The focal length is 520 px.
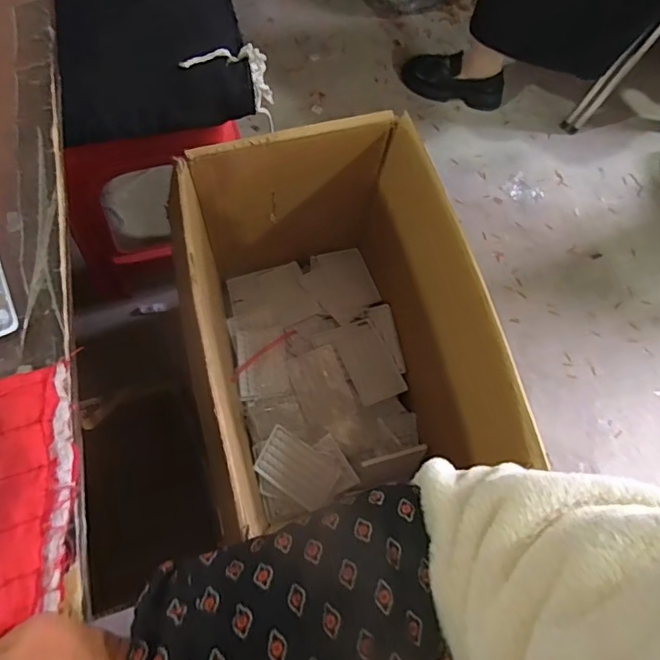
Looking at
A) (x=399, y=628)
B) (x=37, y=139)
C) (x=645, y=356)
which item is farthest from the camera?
(x=645, y=356)

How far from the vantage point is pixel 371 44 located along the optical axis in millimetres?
1340

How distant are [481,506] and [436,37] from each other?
1420 mm

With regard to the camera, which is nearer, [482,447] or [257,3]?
[482,447]

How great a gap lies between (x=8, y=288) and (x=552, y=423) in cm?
102.8

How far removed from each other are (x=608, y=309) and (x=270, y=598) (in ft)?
3.645

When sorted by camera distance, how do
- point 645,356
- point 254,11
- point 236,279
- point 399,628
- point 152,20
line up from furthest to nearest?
point 254,11, point 645,356, point 236,279, point 152,20, point 399,628

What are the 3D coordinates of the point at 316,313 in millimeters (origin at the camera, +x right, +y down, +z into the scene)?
(-29, -36, 1020)

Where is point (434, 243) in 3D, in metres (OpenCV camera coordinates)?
(0.137, -0.119, 0.706)

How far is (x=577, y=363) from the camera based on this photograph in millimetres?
1155

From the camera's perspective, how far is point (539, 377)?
1.132m

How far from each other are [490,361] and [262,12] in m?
1.219

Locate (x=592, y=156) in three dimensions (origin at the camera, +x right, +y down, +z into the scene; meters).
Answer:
(0.652, -0.440, 1.323)

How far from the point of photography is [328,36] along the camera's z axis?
133.6 cm

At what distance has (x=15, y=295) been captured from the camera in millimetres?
356

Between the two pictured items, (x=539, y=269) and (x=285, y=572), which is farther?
(x=539, y=269)

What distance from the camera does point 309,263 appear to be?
105.7 cm

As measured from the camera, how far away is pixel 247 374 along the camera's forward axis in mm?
961

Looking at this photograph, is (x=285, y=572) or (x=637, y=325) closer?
(x=285, y=572)

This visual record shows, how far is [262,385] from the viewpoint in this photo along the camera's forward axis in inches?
37.72

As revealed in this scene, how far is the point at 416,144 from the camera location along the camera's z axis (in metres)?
0.674

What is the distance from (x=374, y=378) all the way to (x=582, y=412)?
17.84 inches

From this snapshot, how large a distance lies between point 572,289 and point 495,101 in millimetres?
523
